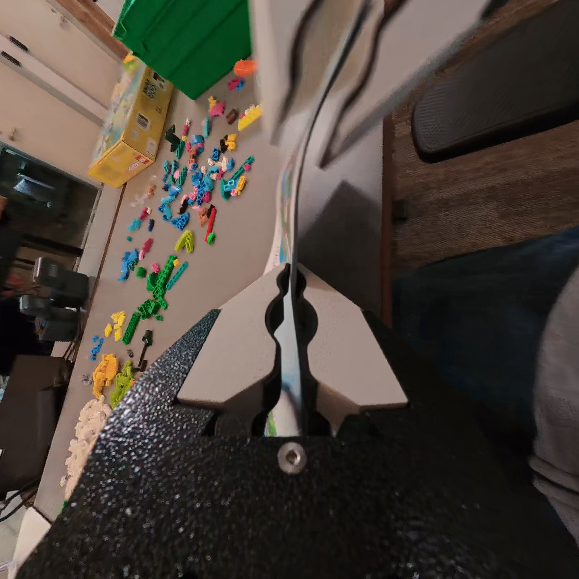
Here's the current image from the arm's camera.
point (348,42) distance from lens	22 centimeters.
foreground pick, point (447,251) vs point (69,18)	Point (447,251).
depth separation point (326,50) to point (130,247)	38 centimeters.
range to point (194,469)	5 centimeters.
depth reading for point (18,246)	131 centimeters.
